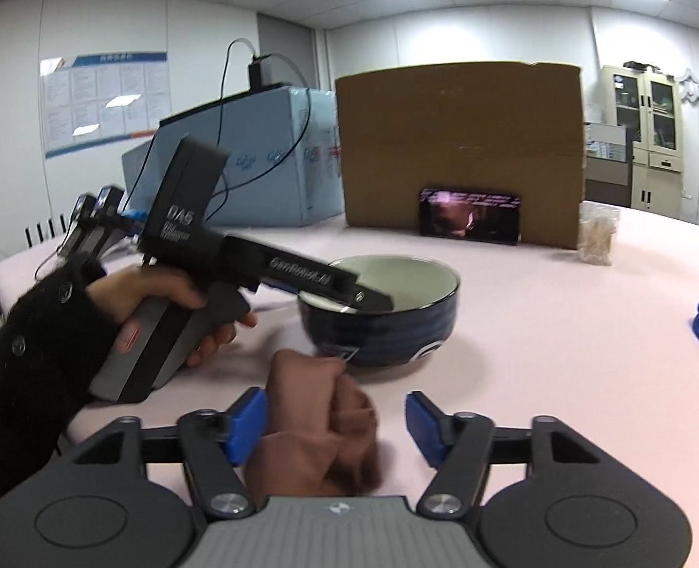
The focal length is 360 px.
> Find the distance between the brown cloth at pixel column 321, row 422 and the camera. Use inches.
5.5 inches
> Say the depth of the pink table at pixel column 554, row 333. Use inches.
11.0 inches
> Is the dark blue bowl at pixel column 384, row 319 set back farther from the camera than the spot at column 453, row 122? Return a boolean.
false
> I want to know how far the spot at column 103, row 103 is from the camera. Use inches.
85.4 inches
